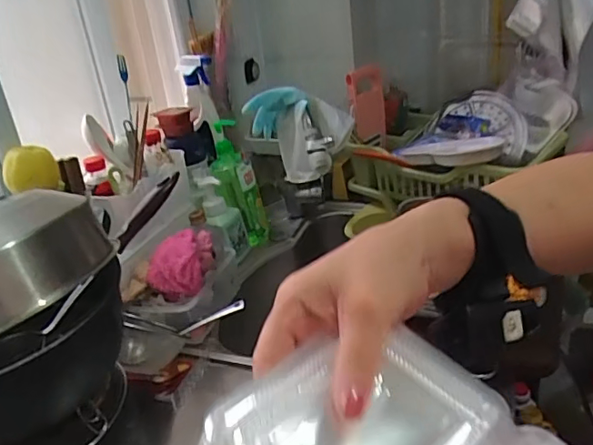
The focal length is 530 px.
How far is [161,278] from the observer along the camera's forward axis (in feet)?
2.725

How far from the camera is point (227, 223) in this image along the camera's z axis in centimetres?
103.9

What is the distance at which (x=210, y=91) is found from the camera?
1.134m

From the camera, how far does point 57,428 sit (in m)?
0.527

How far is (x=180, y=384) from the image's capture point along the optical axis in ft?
2.542

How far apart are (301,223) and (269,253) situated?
0.169m

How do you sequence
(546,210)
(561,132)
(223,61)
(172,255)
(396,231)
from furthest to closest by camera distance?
(223,61)
(561,132)
(172,255)
(546,210)
(396,231)

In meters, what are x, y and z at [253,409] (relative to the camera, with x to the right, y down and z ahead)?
(-0.019, 0.084, 0.238)

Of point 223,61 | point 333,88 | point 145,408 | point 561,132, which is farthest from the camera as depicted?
point 333,88

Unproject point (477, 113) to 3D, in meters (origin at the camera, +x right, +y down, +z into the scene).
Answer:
(0.409, -0.246, 1.195)

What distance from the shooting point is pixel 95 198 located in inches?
34.36

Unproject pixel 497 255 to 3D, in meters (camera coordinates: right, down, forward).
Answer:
(0.125, 0.020, 0.333)

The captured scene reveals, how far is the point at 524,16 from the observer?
1.047m

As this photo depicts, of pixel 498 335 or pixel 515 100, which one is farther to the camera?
pixel 515 100

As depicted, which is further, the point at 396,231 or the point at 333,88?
the point at 333,88

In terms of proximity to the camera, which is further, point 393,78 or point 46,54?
point 393,78

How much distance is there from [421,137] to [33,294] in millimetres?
984

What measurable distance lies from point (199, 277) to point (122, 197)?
0.191m

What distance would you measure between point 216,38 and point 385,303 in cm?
101.6

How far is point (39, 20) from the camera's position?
103.8cm

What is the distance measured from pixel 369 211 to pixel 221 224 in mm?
373

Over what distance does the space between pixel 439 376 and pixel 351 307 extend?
0.056 meters

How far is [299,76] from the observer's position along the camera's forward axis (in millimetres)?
1316
